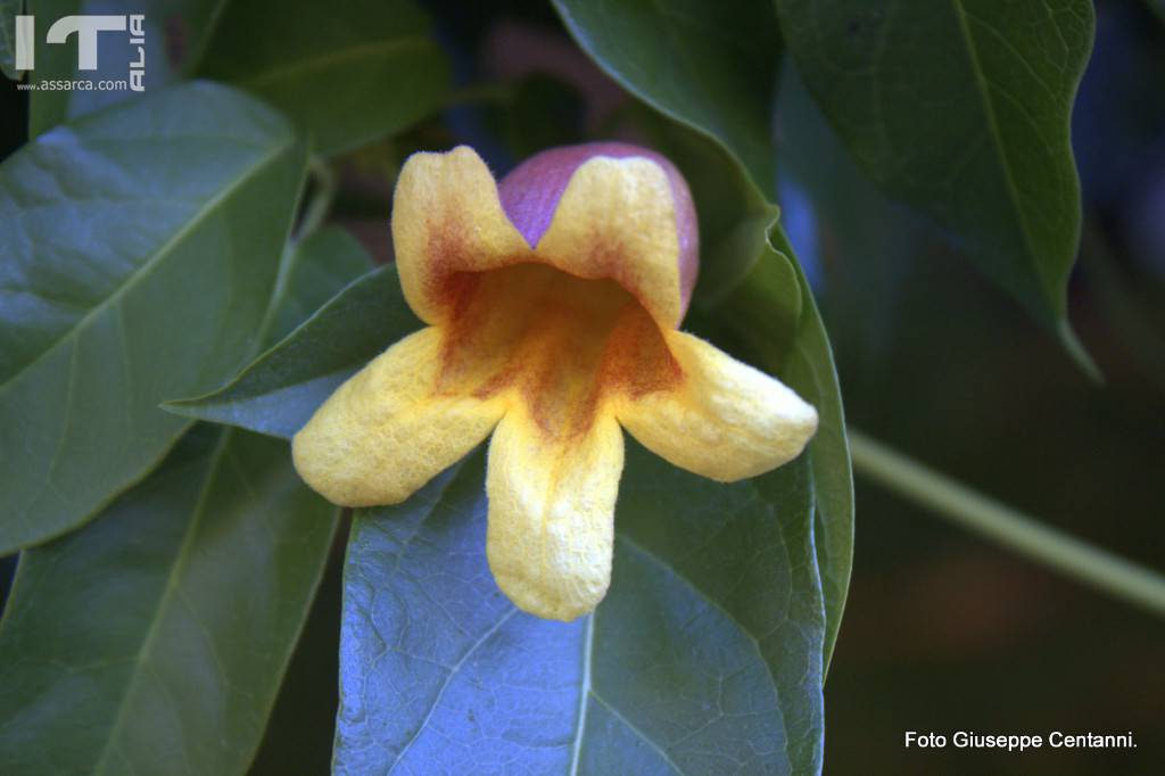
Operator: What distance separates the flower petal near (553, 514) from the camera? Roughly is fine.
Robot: Approximately 0.13 m.
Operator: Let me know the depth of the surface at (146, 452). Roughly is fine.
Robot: Approximately 0.15 m.
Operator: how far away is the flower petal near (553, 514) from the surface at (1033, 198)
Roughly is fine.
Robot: Approximately 0.05 m.
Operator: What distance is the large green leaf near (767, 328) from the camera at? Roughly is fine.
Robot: Approximately 0.15 m.
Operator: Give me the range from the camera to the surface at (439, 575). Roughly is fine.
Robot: Approximately 0.14 m.
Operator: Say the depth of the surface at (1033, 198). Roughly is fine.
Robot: Approximately 0.15 m.
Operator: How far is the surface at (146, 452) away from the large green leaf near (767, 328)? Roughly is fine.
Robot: Approximately 0.05 m.
